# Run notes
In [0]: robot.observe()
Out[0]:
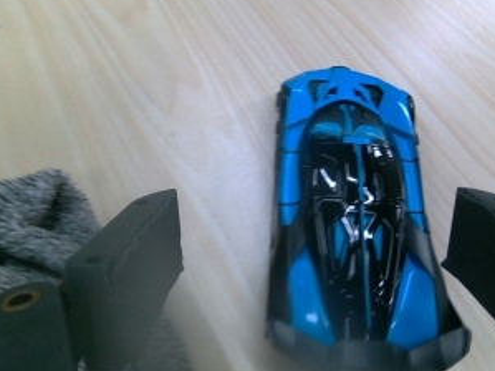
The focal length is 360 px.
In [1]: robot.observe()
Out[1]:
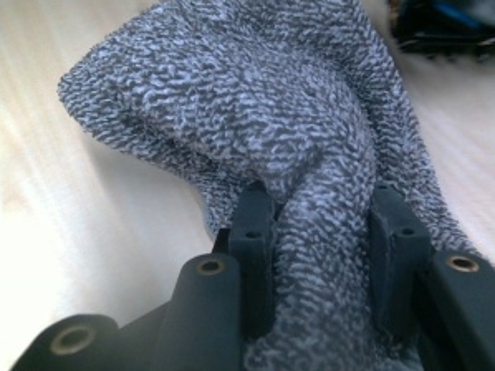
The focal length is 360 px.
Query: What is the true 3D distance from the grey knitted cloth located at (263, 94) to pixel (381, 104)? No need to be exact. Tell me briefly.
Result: Roughly 4 cm.
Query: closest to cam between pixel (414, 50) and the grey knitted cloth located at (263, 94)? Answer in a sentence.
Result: The nearer one is the grey knitted cloth located at (263, 94).
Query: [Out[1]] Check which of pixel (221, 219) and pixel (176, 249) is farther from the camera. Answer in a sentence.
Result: Pixel (176, 249) sits farther back.
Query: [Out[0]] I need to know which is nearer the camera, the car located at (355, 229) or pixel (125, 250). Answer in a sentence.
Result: It looks like pixel (125, 250) is nearer.
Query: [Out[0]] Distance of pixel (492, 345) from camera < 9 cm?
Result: no
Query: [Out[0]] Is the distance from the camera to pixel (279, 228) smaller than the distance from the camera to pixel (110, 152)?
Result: yes
